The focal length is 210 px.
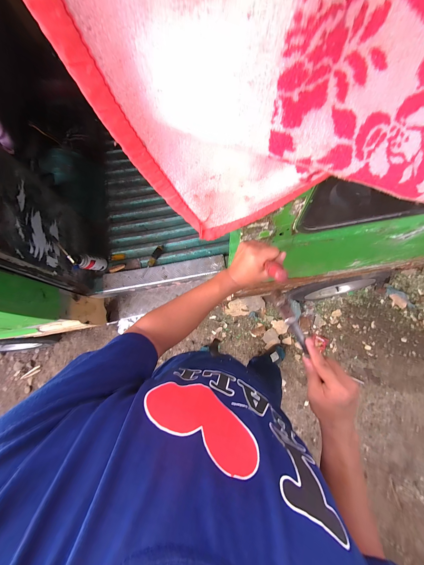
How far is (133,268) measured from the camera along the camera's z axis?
1.001m

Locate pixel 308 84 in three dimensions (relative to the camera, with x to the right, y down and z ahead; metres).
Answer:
(0.087, -0.179, 0.191)

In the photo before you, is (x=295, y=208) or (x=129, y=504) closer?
(x=129, y=504)

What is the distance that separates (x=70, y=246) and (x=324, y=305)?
1.449 m

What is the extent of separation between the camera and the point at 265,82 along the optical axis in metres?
0.183

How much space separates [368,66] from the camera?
8.12 inches

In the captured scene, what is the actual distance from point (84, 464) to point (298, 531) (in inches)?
7.18

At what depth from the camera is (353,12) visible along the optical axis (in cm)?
17.1

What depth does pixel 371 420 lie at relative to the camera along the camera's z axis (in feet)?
3.799

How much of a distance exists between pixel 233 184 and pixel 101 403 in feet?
1.133

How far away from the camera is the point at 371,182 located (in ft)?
0.878

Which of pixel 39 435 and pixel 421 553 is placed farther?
pixel 421 553

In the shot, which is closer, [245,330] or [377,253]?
[377,253]

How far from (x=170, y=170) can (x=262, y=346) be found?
122.4cm

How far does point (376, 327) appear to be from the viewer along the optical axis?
131.3 centimetres

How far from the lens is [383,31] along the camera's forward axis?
0.189m

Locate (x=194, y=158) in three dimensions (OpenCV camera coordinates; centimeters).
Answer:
(-2.7, -18.7, 31.9)

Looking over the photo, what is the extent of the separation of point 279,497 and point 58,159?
4.462ft

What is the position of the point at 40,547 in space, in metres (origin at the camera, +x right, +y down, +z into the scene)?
(-0.107, 0.165, 0.131)

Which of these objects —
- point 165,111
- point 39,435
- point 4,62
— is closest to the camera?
point 39,435

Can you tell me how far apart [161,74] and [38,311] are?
83.9cm

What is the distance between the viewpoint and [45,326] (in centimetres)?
87.1

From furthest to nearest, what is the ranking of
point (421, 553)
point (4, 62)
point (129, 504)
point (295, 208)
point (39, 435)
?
point (421, 553) > point (4, 62) > point (295, 208) > point (39, 435) > point (129, 504)
